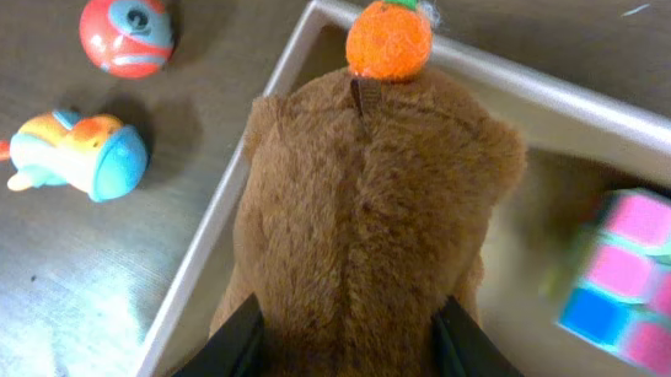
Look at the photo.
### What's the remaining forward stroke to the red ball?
That'd be 20.1cm.

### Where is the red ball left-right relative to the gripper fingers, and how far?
14.2cm left or so.

